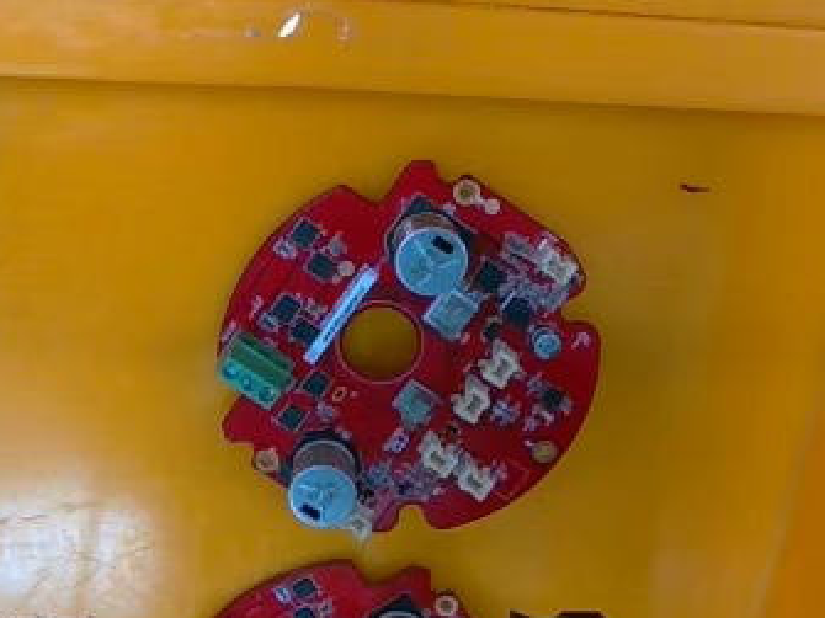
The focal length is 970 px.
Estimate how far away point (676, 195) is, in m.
0.240
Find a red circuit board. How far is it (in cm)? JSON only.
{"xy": [333, 611], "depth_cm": 26.3}
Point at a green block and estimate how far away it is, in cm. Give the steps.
Position in the image: (257, 370)
Edge pixels: (224, 350), (287, 388)
Apparent size = sqrt((287 - 224)^2 + (388 - 350)^2) = 74 px
Physical size: about 1.7 cm
Distance = focal length * physical size / apparent size = 970 * 1.7 / 74 = 22.3 cm
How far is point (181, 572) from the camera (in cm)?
26.1
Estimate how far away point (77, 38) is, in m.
0.152
